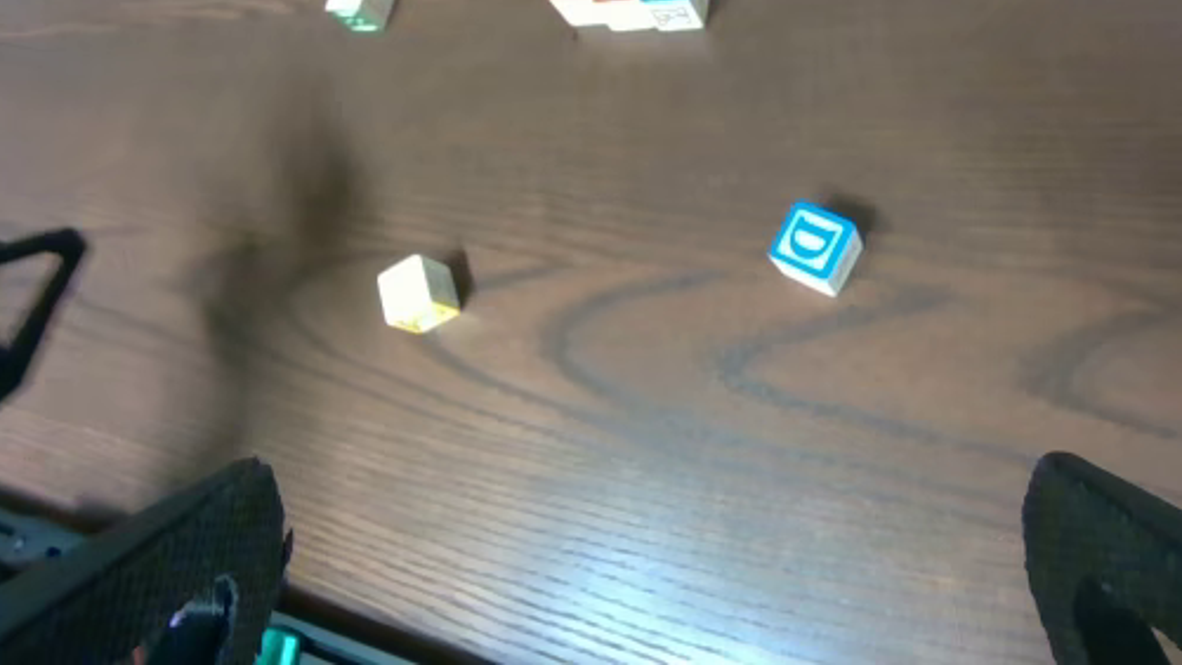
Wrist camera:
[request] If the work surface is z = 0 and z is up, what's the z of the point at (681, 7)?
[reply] 0.9 inches
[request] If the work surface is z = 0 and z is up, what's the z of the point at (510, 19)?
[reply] 0.0 inches
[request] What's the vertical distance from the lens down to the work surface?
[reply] 14.1 inches
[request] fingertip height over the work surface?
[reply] 10.4 inches
